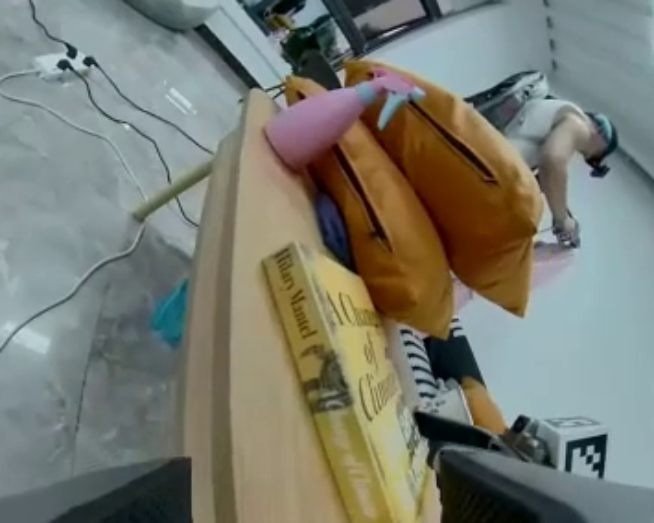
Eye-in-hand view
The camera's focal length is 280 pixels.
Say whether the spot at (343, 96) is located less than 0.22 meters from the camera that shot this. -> No
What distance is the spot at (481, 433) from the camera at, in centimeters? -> About 23.2 centimeters from the camera.
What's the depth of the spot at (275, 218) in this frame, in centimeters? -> The depth is 27.1 centimeters.
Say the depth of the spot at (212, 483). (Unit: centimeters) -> It's about 9.4 centimeters away.
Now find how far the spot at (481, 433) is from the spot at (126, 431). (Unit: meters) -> Around 0.562 meters.
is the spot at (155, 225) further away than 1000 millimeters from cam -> No
